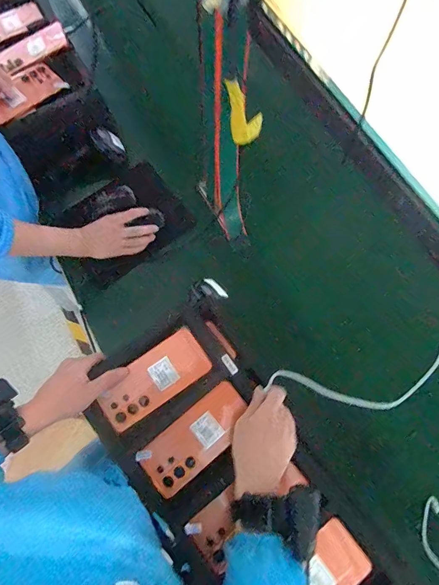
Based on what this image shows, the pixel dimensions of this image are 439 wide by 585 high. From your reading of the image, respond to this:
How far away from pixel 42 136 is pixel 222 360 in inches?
23.63

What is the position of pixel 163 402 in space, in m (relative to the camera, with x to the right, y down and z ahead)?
(-0.083, 0.166, 0.504)

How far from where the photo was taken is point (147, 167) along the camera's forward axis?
74.4 centimetres

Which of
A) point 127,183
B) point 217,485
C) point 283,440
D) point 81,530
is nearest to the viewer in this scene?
point 81,530

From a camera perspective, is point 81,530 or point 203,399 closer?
point 81,530

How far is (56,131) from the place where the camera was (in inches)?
27.93

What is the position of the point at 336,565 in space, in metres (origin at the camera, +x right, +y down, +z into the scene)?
(0.158, 0.370, 0.455)

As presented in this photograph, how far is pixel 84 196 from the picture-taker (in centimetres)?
74.5

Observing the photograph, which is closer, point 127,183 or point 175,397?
point 175,397

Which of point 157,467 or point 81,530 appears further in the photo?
point 157,467

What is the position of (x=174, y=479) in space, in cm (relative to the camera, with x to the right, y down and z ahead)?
(-6.3, 26.4, 47.5)

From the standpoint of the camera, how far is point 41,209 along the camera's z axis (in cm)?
72.3

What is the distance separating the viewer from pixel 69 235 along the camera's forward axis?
2.075 ft

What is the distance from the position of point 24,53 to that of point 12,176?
0.301 metres

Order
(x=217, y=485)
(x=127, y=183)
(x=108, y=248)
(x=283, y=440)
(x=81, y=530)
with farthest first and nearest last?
(x=127, y=183) > (x=108, y=248) > (x=217, y=485) > (x=283, y=440) > (x=81, y=530)

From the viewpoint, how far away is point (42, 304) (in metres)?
1.388

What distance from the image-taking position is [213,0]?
0.345 metres

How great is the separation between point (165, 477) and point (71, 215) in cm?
56.1

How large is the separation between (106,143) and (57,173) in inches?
4.88

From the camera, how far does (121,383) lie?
50.1cm

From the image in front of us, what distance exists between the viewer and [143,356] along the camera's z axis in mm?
512

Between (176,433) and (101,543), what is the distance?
191 millimetres

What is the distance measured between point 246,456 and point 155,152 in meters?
0.629
